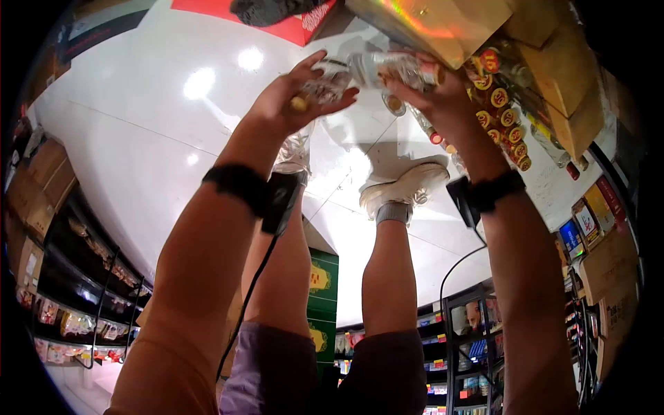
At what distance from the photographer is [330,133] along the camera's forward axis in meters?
0.519

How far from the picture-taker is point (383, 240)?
53.0 centimetres

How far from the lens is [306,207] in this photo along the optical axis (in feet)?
2.486

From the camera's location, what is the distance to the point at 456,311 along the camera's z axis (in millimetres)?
1511

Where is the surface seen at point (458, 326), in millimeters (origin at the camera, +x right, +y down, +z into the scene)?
(1156, 1034, 1417)

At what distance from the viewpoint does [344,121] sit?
491mm

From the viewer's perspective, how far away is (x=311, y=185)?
2.200 ft

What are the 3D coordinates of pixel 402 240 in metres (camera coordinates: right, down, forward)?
(0.188, 0.077, 0.518)

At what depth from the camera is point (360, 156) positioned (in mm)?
575

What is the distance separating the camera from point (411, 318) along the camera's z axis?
38.1cm

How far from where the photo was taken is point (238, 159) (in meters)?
0.216
